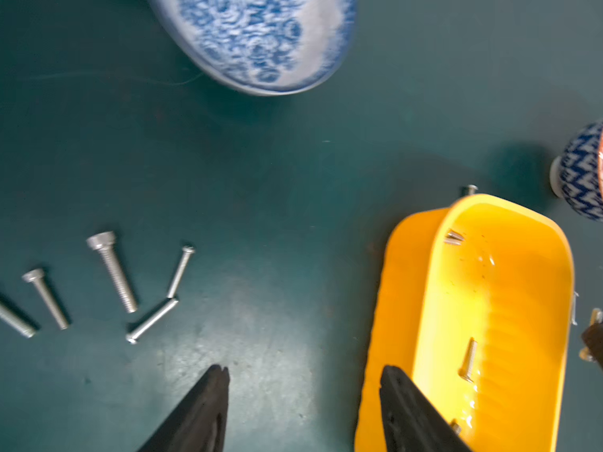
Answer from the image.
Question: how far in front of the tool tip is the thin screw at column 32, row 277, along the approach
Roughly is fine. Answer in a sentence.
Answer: Along where the gripper points, the separation between its tips and the thin screw at column 32, row 277 is 6 centimeters.

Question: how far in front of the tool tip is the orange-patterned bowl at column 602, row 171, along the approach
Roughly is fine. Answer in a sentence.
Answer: Along where the gripper points, the separation between its tips and the orange-patterned bowl at column 602, row 171 is 19 centimeters.

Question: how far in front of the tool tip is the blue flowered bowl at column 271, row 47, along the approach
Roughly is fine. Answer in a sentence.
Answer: Along where the gripper points, the separation between its tips and the blue flowered bowl at column 271, row 47 is 16 centimeters.

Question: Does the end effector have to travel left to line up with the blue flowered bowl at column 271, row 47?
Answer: yes

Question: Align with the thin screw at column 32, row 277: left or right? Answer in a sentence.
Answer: The thin screw at column 32, row 277 is positioned to the gripper's left.

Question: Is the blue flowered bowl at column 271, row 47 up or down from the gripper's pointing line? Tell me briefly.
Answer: The gripper should go up.

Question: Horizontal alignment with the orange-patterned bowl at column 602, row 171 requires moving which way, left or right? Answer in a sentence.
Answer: The side of the gripper that the orange-patterned bowl at column 602, row 171 is on is the right.

